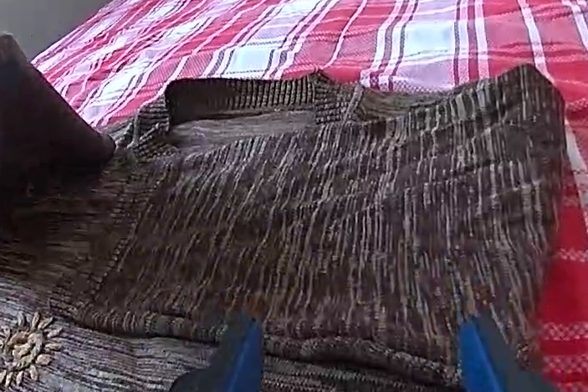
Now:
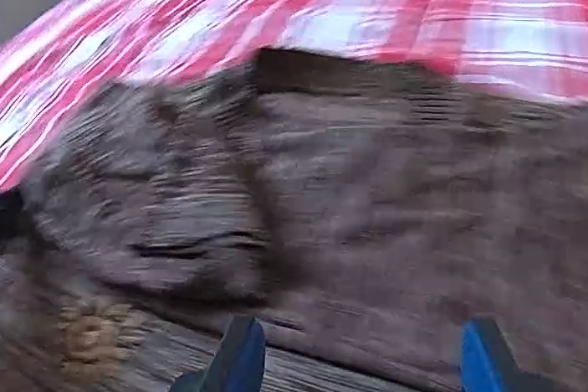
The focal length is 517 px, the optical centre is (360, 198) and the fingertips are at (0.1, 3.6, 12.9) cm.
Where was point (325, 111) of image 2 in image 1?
[237, 130]
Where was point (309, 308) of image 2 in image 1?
[202, 299]
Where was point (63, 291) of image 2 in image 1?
[1, 313]
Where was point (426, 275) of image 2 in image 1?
[304, 256]
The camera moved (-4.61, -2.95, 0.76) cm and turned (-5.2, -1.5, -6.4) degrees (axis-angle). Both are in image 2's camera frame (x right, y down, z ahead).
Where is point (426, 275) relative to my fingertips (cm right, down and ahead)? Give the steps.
Same point in image 1: (304, 256)
Lens distortion: small
With the camera's turn undone = (304, 256) rotated by (5.2, 1.5, 6.4) degrees = (314, 203)
Parallax in x = 314 - 426 = -112 px
Pixels from centre = 314 - 360 = -46 px
Depth = (focal length * move right - pixels from centre * move ahead) / parallax = (517 * (-4.61) - (-46) * 0.76) / (-112) = (-2383.37 - (-34.96)) / (-112) = -2348.41 / (-112) = 21.0 cm
Right of the camera = (x - centre x) * depth / focal length = (426 - 360) * 21.0 / 517 = 2.7 cm
Down from the camera = (y - centre y) * depth / focal length = (275 - 198) * 21.0 / 517 = 3.1 cm
From the fingertips = (right, down, depth) - fingertips = (2.7, 3.1, 21.0) - (0.1, 3.6, 12.9) = (2.6, -0.5, 8.1) cm
Between the fingers? no
